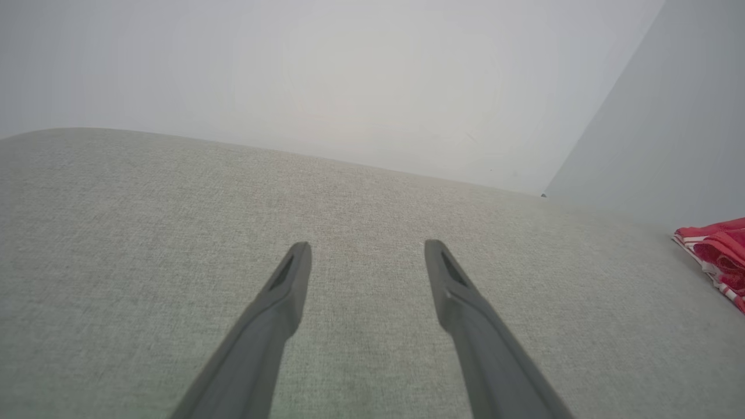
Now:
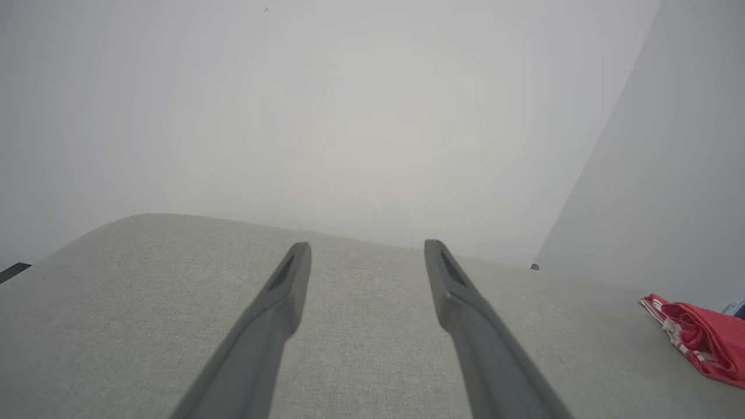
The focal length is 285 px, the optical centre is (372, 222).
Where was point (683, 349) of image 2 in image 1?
[731, 294]
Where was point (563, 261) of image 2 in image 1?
[574, 191]
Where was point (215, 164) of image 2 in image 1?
[148, 64]
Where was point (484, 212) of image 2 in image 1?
[495, 131]
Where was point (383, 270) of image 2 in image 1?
[375, 198]
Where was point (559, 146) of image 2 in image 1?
[597, 44]
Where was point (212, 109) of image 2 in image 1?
out of view
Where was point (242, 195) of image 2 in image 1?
[191, 107]
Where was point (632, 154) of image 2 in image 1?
[678, 62]
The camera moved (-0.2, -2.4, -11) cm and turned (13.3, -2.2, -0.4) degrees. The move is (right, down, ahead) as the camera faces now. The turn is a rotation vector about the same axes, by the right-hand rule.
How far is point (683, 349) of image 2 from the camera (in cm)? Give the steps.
Match in image 1: (731, 294)
Lens distortion: too large to triangulate
Depth ~ 37.3 cm
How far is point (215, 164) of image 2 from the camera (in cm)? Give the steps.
Match in image 1: (148, 64)
Lens distortion: too large to triangulate
Depth ~ 62.7 cm
